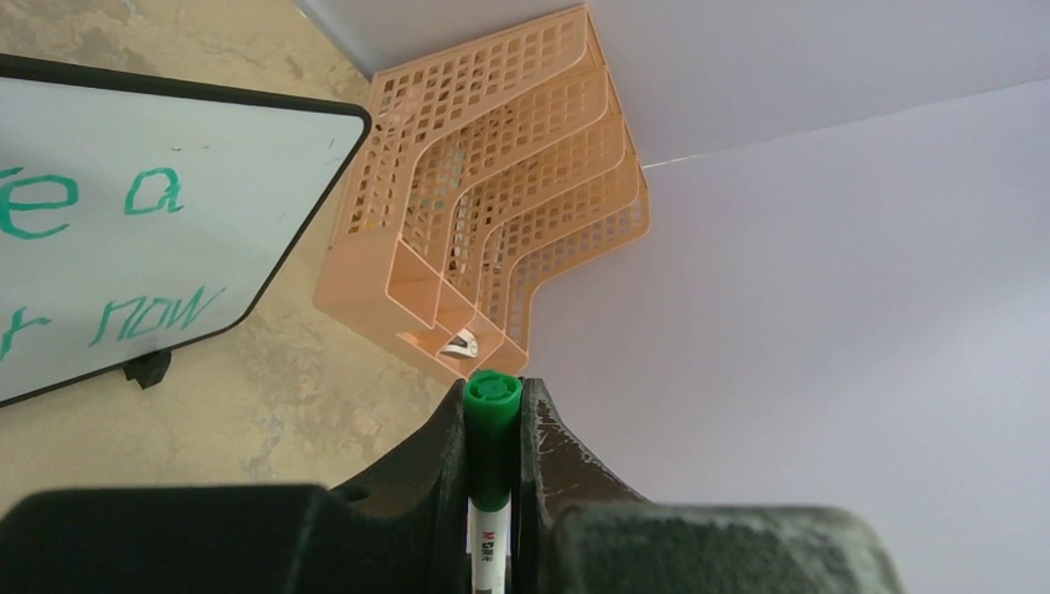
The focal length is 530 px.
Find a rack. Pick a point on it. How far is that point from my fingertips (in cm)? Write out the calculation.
Where the fingertips would meet: at (505, 392), depth ≈ 14.8 cm
Rack: at (497, 192), depth ≈ 72.4 cm
Ahead = object depth - fingertip depth = 72.4 - 14.8 = 57.6 cm
Right of the fingertips ≈ -4.1 cm
Down from the fingertips ≈ -17.4 cm
Distance = √(ahead² + right² + down²) = √(57.6² + (-4.1)² + (-17.4)²) = 60.3 cm
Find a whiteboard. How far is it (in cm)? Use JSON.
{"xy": [169, 176], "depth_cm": 23.5}
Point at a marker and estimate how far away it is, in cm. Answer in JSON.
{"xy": [493, 389], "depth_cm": 12.4}
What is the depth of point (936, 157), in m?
0.680
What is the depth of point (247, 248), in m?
0.329
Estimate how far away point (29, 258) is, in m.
0.215
